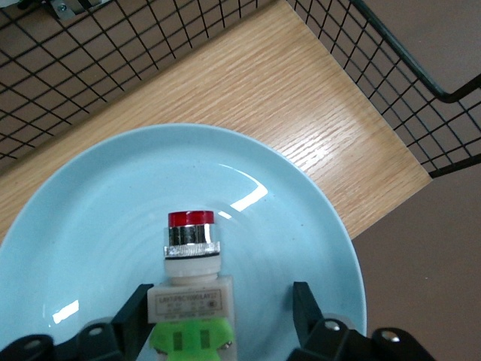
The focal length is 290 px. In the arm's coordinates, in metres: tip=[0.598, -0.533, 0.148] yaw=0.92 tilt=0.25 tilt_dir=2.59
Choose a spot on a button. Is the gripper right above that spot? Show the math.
Button: pixel (192, 256)
Going straight down, the gripper lands at: (224, 293)
Offset right in the picture ~ -0.013 m
Offset up in the picture ~ 0.023 m
Picture right, in the arm's axes = (cos(yaw), sin(yaw)) = (cos(0.92), sin(0.92)) = (0.606, 0.796)
Picture up, in the arm's axes = (-sin(yaw), cos(yaw)) = (-0.796, 0.606)
Move = offset right * picture right + offset up * picture up = -0.013 * (0.606, 0.796) + 0.023 * (-0.796, 0.606) = (-0.026, 0.004) m
New position = tip + move = (0.598, -0.533) + (-0.026, 0.004) = (0.572, -0.529) m
Length of the move = sqrt((-0.026)**2 + 0.004**2) = 0.026 m
Lined up (within 0.02 m)? 0.026 >= 0.02, so no
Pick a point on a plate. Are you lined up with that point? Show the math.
Plate: pixel (83, 218)
Going straight down, the gripper lands at: (224, 293)
Offset right in the picture ~ -0.078 m
Offset up in the picture ~ 0.043 m
Picture right, in the arm's axes = (cos(yaw), sin(yaw)) = (cos(0.92), sin(0.92)) = (0.606, 0.796)
Picture up, in the arm's axes = (-sin(yaw), cos(yaw)) = (-0.796, 0.606)
Move = offset right * picture right + offset up * picture up = -0.078 * (0.606, 0.796) + 0.043 * (-0.796, 0.606) = (-0.081, -0.036) m
New position = tip + move = (0.598, -0.533) + (-0.081, -0.036) = (0.517, -0.569) m
Length of the move = sqrt((-0.081)**2 + (-0.036)**2) = 0.089 m
Lined up (within 0.02 m)? 0.089 >= 0.02, so no
